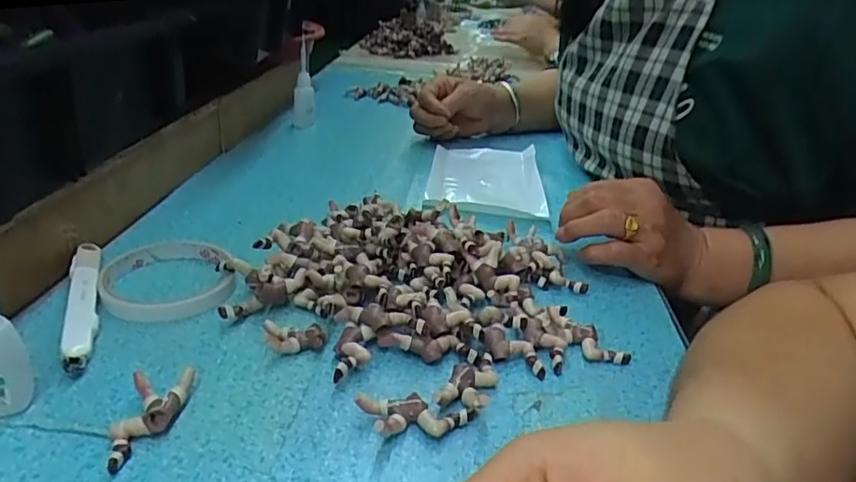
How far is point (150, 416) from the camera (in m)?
0.274
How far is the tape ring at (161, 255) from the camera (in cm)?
39.8
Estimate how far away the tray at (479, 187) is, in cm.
64.1
